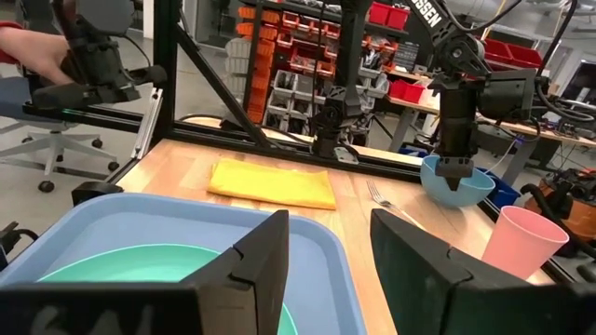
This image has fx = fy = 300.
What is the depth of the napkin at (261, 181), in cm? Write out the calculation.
Real size ~ 22.0 cm
Edges: (212, 175), (331, 191)
Size in pixels = sqrt((331 - 212)**2 + (191 - 175)**2) = 120 px
Distance = focal length * real size / size in pixels = 300 * 22.0 / 120 = 55.0 cm
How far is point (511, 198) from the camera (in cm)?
257.7
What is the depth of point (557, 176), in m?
2.32
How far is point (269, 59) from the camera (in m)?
2.42
